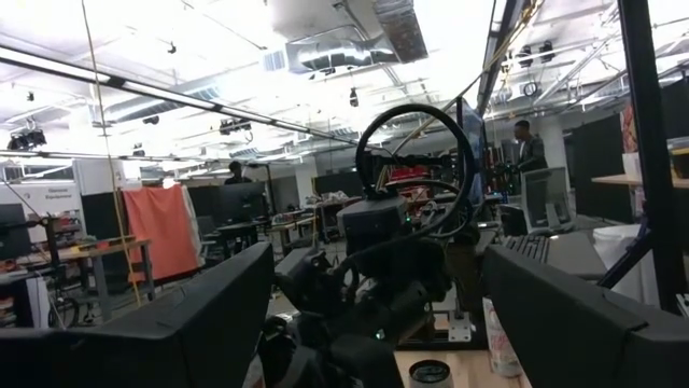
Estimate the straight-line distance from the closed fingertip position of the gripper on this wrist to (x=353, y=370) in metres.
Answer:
0.12

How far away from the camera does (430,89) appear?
199.73 inches

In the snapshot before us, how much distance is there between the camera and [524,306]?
85 millimetres

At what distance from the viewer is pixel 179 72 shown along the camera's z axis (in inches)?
159.34

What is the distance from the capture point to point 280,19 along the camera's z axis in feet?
10.92

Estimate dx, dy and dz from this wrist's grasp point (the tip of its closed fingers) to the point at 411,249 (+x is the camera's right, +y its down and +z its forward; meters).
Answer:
(0.046, 0.026, 0.193)

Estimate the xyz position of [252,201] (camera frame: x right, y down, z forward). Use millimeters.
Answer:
(-1214, 47, 4456)

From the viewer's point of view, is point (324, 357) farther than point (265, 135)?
No

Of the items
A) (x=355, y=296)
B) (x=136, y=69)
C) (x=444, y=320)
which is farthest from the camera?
(x=136, y=69)

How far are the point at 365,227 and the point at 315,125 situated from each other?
17.090ft

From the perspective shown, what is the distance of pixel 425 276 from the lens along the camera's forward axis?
0.33m

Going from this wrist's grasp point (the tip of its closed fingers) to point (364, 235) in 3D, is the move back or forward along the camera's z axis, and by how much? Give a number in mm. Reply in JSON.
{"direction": "forward", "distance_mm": 187}

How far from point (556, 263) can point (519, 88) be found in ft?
14.13

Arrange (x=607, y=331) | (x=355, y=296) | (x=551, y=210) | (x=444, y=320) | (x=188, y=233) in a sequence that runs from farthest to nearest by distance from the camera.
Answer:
(x=188, y=233), (x=551, y=210), (x=444, y=320), (x=355, y=296), (x=607, y=331)

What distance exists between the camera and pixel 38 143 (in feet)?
14.71

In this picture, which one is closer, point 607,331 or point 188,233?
point 607,331

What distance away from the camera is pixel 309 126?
5.34 m

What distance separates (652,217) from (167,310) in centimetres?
87.6

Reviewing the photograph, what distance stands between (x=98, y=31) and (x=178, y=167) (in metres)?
2.35

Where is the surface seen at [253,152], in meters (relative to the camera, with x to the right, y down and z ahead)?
(-1.461, -0.695, 5.422)

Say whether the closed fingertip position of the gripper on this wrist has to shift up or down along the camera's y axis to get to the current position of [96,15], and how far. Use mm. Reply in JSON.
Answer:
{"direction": "up", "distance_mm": 1587}

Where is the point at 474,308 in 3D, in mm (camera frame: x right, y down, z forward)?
(289, 254, 794)

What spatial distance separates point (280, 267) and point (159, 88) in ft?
11.44

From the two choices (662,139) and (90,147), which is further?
(90,147)

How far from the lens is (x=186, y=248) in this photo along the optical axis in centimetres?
523.7

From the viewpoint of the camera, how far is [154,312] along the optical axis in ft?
0.21
